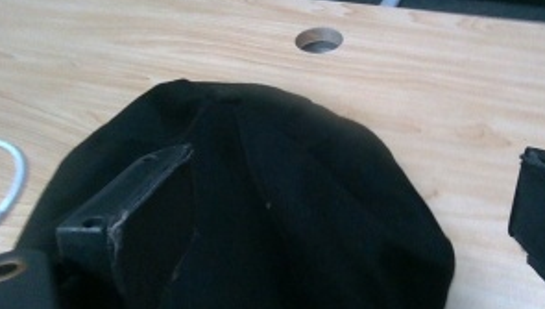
Query: Find the depth of point (x=326, y=213).
Result: I'd estimate 0.218m.
Query: Do you think point (x=302, y=41) or point (x=394, y=87) is closer to the camera?
Result: That would be point (x=394, y=87).
Query: Do you think point (x=43, y=21) or point (x=78, y=78) is closer to the camera?
Result: That would be point (x=78, y=78).
Query: Check which of point (x=316, y=76) and point (x=303, y=23) is farther from the camera.
Result: The more distant is point (x=303, y=23).
